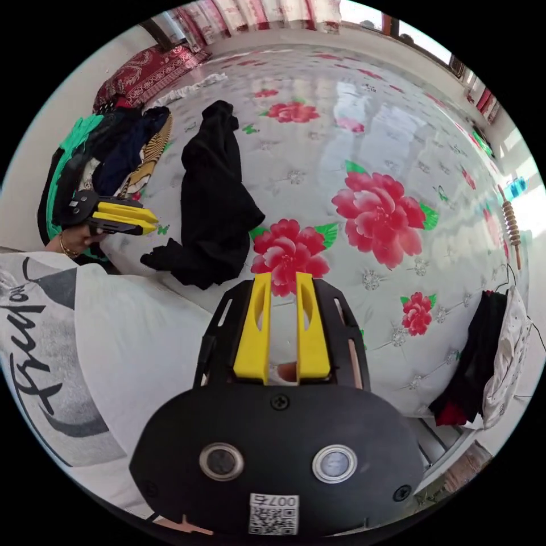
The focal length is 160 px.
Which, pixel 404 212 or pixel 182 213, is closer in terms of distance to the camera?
pixel 404 212

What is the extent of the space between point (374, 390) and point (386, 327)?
13.4cm

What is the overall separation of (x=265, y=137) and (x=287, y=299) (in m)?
0.403

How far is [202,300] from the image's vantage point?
29.6 cm

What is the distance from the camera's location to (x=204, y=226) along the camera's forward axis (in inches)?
11.75

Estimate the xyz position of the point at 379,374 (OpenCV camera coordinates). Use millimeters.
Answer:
(207, 185, 239)

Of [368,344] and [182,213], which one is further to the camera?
[182,213]

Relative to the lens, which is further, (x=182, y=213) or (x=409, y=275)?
(x=182, y=213)

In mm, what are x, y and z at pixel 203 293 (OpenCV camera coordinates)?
(-137, 26, 297)

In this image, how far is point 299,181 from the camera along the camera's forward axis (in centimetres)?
29.0

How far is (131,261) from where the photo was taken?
13.45 inches

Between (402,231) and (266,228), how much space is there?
28.2 centimetres

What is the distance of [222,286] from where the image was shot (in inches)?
11.53

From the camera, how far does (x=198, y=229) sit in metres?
0.301

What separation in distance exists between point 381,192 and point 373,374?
375mm

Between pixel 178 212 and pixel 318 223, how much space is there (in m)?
0.322

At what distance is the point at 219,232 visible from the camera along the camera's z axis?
0.960 feet

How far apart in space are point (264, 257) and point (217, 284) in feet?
0.338

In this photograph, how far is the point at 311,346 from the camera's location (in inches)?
2.67

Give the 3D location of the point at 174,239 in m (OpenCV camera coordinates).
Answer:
(-0.227, -0.092, 0.318)

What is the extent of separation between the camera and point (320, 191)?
283 millimetres
